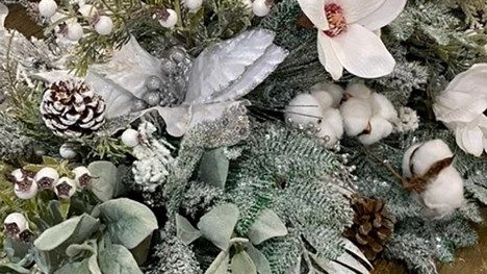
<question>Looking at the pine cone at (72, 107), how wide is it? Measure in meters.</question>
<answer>0.062 metres.</answer>
